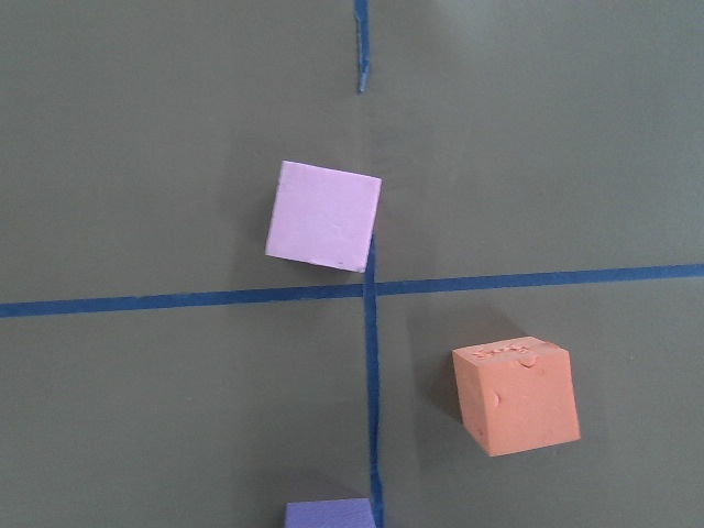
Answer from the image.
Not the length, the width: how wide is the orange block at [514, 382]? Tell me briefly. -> 3.2 inches, roughly.
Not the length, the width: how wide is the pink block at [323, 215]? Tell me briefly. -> 2.5 inches, roughly.
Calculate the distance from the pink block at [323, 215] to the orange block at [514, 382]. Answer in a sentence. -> I get 6.6 inches.
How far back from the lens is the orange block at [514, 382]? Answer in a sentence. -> It's about 13.4 inches away.
